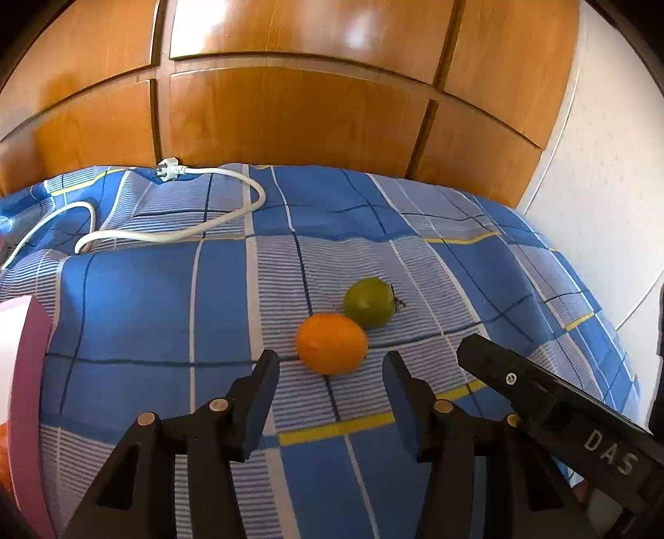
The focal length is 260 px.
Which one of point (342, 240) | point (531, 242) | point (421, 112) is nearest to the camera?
point (342, 240)

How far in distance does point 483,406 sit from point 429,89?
1.337 ft

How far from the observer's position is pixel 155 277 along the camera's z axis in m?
0.147

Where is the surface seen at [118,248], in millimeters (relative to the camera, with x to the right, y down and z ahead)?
(-167, -32, 149)

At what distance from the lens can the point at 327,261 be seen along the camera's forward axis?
0.202 metres

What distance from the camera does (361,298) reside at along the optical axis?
156 millimetres

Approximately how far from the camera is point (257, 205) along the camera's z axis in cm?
22.7

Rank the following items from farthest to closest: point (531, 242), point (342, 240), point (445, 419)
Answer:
point (531, 242) > point (342, 240) > point (445, 419)

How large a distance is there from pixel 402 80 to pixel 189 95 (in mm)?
287

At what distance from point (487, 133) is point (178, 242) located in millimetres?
516

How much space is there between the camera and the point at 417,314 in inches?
7.25

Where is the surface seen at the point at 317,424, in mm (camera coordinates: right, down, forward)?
(-6, 71, 120)

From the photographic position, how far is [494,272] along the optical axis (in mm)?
235

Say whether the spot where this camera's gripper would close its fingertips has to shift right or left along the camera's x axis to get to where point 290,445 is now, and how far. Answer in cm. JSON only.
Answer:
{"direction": "left", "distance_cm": 1.9}

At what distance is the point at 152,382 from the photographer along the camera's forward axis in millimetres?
112

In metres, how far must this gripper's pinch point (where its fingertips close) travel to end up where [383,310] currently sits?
0.047

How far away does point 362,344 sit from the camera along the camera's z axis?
13.5cm

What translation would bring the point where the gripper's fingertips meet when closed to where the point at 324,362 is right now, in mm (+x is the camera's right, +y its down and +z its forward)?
(-3, 5, 0)

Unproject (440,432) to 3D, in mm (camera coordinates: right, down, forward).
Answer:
(34, 44, 64)

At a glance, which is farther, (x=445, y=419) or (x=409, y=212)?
(x=409, y=212)

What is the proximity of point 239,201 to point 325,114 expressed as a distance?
0.585 ft

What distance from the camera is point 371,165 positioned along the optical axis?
0.362 metres

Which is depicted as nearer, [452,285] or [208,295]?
[208,295]

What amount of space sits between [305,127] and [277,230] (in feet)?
0.608

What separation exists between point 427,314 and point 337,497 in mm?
143

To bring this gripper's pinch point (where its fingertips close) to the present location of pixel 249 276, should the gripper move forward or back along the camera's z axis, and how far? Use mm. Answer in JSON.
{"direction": "forward", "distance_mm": 40}

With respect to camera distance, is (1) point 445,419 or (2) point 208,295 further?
(2) point 208,295
